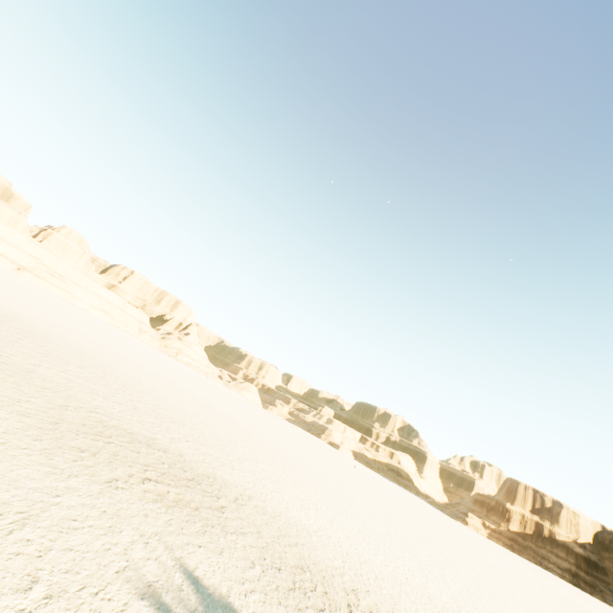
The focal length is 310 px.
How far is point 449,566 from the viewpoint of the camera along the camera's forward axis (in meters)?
15.6

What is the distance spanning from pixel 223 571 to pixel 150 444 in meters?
5.06

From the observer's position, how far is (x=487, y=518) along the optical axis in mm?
69438

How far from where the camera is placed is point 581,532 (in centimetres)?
6538

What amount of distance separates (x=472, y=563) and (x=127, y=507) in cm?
2572

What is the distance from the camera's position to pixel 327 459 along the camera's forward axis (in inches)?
1638

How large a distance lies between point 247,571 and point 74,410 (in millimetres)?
6245

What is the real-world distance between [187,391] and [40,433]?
23763 millimetres

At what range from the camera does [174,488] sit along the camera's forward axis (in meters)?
6.93

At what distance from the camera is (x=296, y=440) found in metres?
45.4

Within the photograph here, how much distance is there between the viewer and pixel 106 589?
3.46 metres

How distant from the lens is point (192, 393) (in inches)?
1166

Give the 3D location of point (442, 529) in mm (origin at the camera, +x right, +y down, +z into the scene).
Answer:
(15363, 25066, 34500)

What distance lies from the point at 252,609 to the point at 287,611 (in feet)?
2.52

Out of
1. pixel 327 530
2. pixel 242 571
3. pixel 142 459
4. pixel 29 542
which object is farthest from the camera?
pixel 327 530

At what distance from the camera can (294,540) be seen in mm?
7812

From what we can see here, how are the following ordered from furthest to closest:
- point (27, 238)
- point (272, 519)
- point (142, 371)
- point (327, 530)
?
point (27, 238)
point (142, 371)
point (327, 530)
point (272, 519)

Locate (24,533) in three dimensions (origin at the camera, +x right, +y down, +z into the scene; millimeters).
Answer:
(-3307, 2656, 3594)

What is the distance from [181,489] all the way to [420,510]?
166 feet

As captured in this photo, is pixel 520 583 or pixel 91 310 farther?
pixel 91 310

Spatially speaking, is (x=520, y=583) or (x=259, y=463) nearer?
(x=259, y=463)

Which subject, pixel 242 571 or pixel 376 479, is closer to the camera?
pixel 242 571

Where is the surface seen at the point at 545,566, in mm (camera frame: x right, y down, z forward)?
(47902, 52126, 61438)
